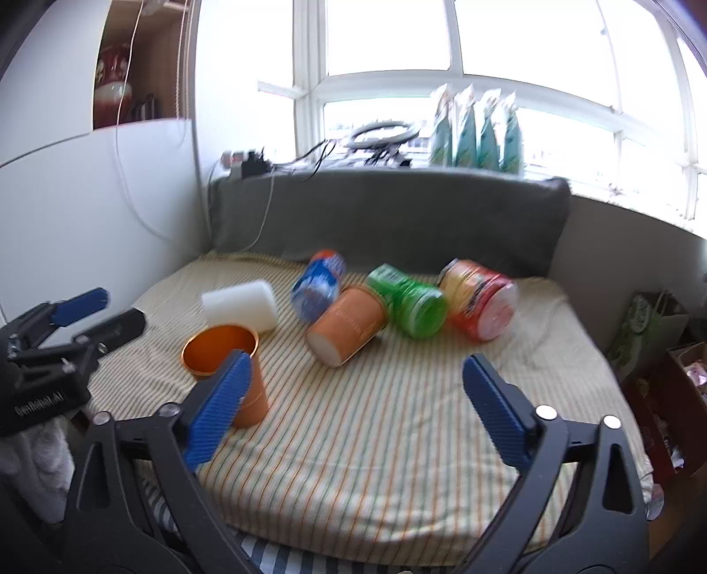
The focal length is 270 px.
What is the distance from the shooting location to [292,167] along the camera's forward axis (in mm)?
570

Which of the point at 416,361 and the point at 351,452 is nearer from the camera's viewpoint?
the point at 351,452

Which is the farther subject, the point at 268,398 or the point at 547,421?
the point at 268,398

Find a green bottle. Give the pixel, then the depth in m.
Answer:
[408, 302], 0.316 m

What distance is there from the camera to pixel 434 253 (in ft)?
1.687

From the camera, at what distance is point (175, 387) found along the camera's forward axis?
0.250m

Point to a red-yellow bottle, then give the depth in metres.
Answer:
(479, 300), 0.286 metres

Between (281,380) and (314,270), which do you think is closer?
(281,380)

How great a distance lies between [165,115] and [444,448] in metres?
0.925

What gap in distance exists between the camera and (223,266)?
0.578m

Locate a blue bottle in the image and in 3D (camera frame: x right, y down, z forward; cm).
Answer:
[319, 285], at (-4.6, 0.8, 35.8)

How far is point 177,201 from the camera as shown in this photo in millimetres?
570

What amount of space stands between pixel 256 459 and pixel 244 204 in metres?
0.553

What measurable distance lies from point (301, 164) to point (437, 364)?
0.511 meters

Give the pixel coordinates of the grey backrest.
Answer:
(389,211)

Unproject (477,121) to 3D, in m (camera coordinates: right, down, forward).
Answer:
(0.301, -0.386, 0.533)

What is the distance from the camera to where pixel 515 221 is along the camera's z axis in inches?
17.27

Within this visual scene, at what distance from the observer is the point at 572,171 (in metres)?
0.920

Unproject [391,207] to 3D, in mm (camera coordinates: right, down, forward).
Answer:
(70, -137, 502)

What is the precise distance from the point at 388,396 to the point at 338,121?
1294 millimetres

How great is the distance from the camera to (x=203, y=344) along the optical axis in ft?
0.730
